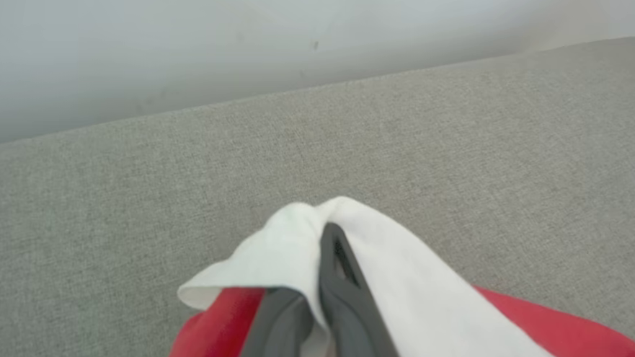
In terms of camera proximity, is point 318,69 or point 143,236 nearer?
point 143,236

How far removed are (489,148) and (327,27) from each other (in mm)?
233

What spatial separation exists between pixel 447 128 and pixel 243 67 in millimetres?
242

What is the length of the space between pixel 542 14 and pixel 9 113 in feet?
2.27

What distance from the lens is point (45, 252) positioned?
0.556 ft

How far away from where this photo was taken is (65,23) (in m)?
0.29

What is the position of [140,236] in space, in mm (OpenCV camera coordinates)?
(-94, 30, 182)

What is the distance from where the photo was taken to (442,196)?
0.23m

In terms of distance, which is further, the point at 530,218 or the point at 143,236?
the point at 530,218

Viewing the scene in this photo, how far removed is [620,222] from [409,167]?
0.521 feet

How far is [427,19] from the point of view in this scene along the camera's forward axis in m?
0.46

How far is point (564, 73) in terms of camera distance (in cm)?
34.6

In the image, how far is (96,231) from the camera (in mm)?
180

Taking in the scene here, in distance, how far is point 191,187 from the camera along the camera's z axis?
0.20 metres

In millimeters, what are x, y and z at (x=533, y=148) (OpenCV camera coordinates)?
(163, -22, 270)

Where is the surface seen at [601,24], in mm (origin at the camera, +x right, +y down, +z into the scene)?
(498, -270, 631)

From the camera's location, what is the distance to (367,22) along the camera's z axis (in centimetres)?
42.2

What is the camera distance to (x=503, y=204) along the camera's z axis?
0.23m

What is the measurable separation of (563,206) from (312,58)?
12.08 inches

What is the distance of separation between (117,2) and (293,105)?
177 millimetres

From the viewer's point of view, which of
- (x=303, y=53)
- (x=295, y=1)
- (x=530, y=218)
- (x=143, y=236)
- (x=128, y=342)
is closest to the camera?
(x=128, y=342)

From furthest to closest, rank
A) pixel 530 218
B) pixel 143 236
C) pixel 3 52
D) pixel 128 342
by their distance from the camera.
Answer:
pixel 3 52
pixel 530 218
pixel 143 236
pixel 128 342

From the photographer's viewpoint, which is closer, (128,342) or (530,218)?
(128,342)
